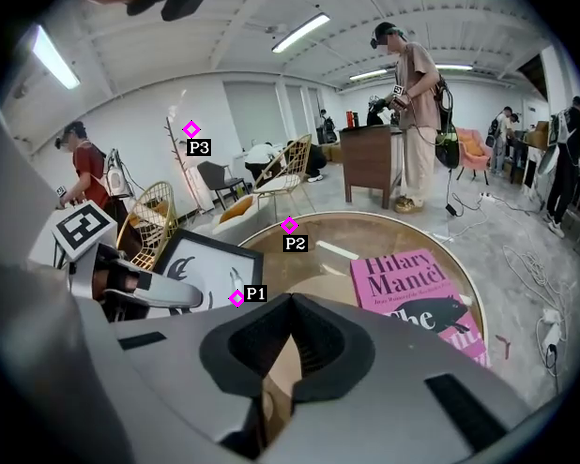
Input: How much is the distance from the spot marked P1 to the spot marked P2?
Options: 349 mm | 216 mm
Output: 349 mm
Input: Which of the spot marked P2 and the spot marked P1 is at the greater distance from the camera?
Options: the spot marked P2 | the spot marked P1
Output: the spot marked P2
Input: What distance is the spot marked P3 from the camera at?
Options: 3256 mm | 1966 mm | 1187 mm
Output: 1966 mm
